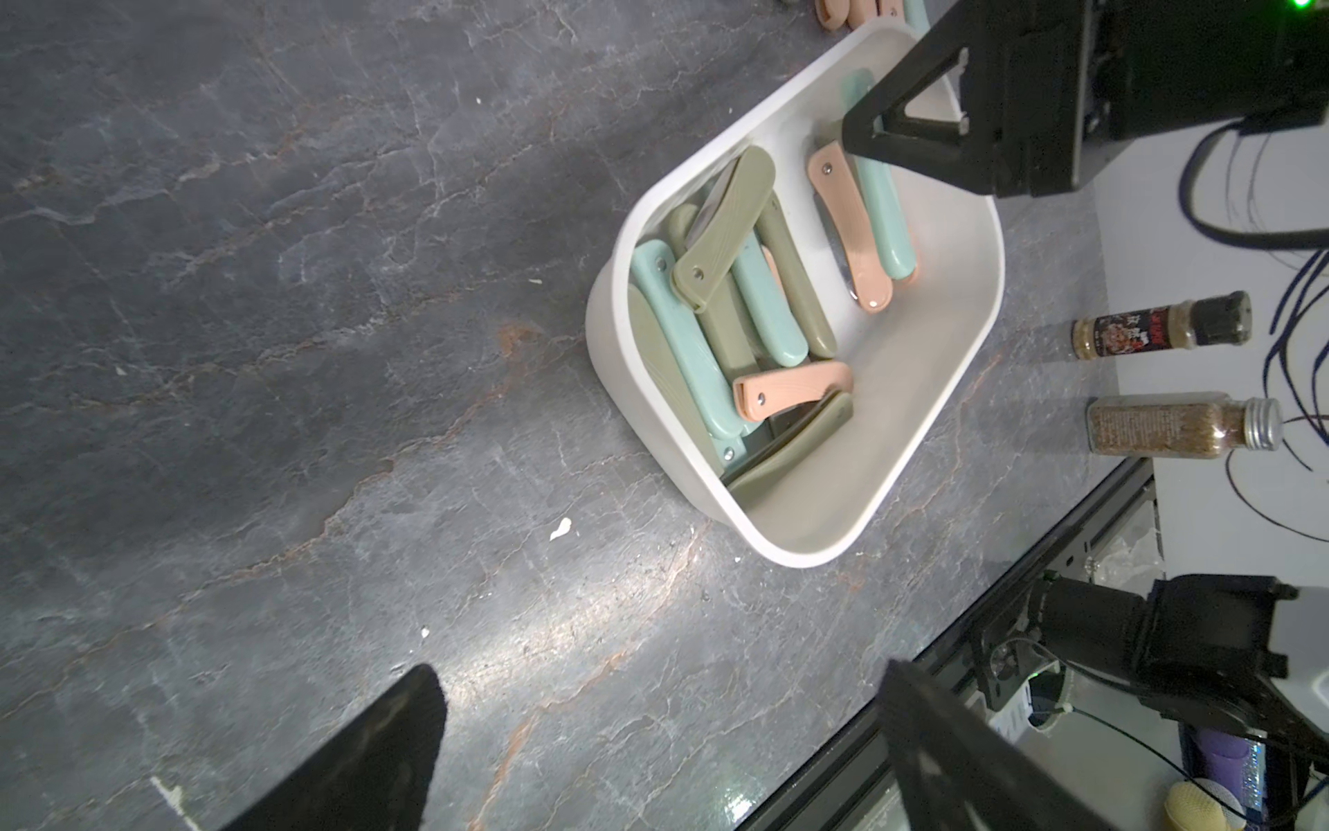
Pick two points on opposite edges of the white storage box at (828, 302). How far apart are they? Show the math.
Physical size ≈ 16.6 cm
Opposite edges: (706, 145), (926, 429)
Apparent size = √((926 − 706)² + (429 − 145)²) = 359 px
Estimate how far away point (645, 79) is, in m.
0.23
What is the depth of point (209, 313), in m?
0.15
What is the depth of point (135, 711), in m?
0.15
